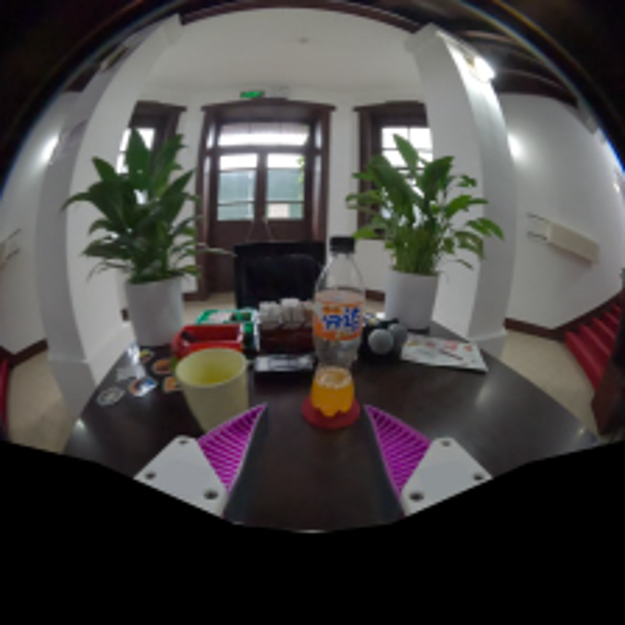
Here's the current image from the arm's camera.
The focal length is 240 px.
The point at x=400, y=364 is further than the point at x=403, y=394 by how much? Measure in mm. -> approx. 99 millimeters
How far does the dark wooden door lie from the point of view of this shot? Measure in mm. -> approx. 3262 millimeters
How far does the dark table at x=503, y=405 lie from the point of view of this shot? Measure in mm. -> approx. 312 millimeters
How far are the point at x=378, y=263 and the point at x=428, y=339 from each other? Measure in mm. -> approx. 3059 millimeters
